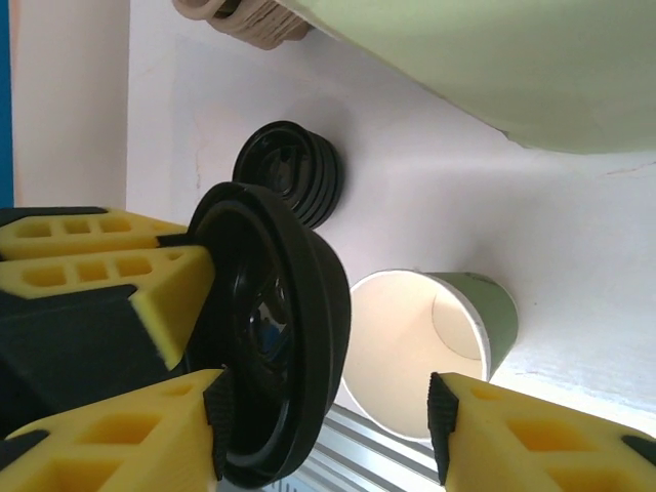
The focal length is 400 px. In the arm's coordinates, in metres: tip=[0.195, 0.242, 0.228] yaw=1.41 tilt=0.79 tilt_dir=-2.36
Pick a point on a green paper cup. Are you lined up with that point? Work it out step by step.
Green paper cup: pixel (420, 323)
Spot straight below the gripper: (333, 389)
Offset right in the image ~ -0.074 m (measured parallel to the ground, though from here the point appears right of the landing spot)
Offset up in the image ~ -0.029 m (measured parallel to the ground, though from here the point appears above the landing spot)
Image right, in the arm's axes = (cos(yaw), sin(yaw)) = (cos(1.41), sin(1.41)) = (0.160, 0.987)
Image up, in the arm's axes = (-sin(yaw), cos(yaw)) = (-0.987, 0.160)
Move = offset right * image right + offset up * image up = -0.074 * (0.160, 0.987) + (-0.029) * (-0.987, 0.160) = (0.017, -0.078) m
Goal = tip + move = (0.195, 0.242) + (0.017, -0.078) = (0.212, 0.164) m
Length of the move = sqrt(0.017**2 + (-0.078)**2) = 0.080 m
Lined up (within 0.02 m)? 0.080 >= 0.02, so no
